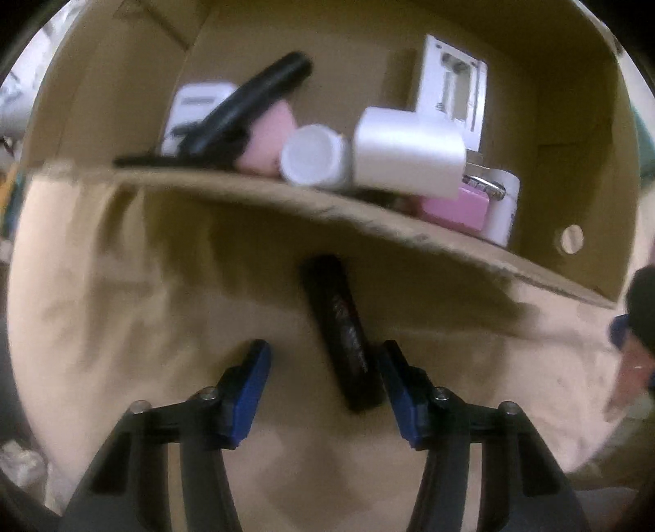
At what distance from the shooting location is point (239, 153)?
10.0 cm

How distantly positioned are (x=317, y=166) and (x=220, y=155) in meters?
0.044

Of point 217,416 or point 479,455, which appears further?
point 479,455

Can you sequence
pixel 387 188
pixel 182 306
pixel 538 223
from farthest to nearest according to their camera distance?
pixel 538 223, pixel 182 306, pixel 387 188

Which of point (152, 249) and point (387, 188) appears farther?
point (152, 249)

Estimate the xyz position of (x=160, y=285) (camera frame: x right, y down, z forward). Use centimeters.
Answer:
(-8.5, 0.4, 11.1)

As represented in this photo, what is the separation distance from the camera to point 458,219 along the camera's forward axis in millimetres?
112

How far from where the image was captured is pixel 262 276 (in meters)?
0.119

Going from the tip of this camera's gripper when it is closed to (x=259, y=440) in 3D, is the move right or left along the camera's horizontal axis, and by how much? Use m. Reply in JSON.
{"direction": "left", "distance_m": 0.033}

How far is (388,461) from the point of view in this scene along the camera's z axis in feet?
0.371

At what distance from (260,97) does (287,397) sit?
14.9 cm

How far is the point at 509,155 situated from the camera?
12.7 cm

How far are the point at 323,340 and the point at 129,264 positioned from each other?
0.115 meters

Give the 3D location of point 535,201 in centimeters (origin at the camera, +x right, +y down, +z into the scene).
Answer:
(15.8, -5.7, 13.4)

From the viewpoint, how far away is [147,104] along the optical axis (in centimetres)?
9.2

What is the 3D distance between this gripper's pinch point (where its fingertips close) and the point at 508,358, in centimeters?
12.6

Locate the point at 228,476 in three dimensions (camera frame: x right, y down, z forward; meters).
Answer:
(-0.054, 0.111, 0.100)

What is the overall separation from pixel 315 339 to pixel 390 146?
9.1 centimetres

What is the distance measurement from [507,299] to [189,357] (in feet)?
0.637

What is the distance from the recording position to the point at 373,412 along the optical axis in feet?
0.384

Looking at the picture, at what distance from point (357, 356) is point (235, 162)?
107mm

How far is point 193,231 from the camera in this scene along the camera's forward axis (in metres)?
0.117

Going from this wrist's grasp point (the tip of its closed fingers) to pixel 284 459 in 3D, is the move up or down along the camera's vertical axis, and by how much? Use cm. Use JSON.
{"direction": "down", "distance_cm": 6.1}

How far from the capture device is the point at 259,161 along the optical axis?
101 mm

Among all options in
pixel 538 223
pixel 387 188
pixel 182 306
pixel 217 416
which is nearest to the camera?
pixel 217 416

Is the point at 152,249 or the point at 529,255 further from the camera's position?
the point at 529,255

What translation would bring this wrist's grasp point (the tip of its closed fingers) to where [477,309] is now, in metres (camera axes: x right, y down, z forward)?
(0.093, -0.015, 0.002)
